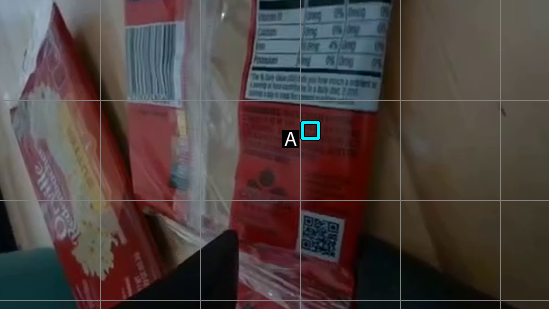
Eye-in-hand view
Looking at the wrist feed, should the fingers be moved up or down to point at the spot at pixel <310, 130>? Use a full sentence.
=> For pointing at the spot at pixel <310, 130>, the required shift in the wrist image is up.
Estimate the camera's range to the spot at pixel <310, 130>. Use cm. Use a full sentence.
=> From the viewpoint of this photo, the spot at pixel <310, 130> is 9.1 cm away.
